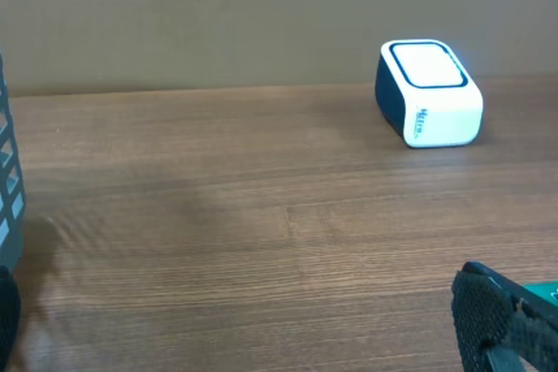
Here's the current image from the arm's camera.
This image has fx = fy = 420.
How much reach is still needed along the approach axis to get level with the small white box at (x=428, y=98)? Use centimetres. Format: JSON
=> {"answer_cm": 35.1}
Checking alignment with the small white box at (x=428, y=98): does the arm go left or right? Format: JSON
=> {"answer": "right"}
